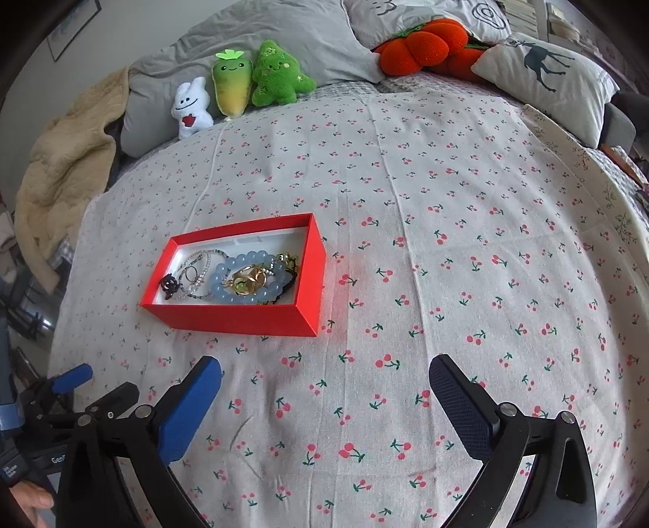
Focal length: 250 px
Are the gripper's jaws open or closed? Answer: Open
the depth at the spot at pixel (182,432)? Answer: 6.5 centimetres
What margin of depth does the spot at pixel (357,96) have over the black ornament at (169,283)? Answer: 18.0 centimetres
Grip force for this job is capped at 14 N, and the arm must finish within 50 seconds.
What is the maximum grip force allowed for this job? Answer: 14 N
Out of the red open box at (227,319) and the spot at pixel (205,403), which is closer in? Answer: the spot at pixel (205,403)
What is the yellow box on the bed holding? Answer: The box is red; it holds jewelry.
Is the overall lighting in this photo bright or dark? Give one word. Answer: Bright
